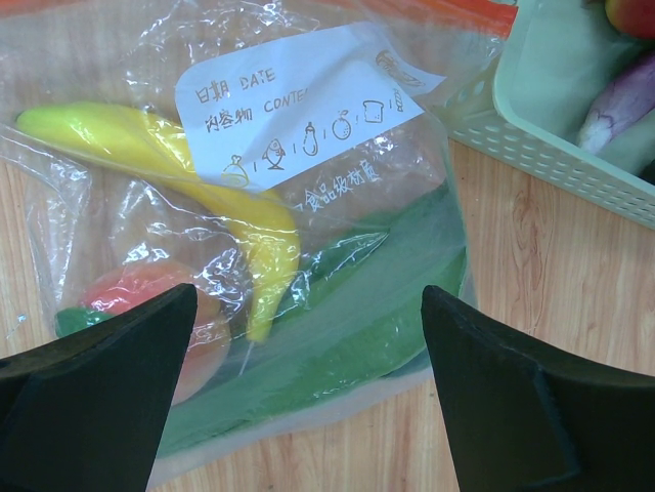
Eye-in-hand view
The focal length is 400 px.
Is the bag at (247, 151) positioned on the right of my jaws? Answer: no
The white label stays still: does the gripper need to go right to line up with it? Answer: no
Does the yellow banana appear to the left or to the right of the bag at (247, 151) in the frame? Answer: left
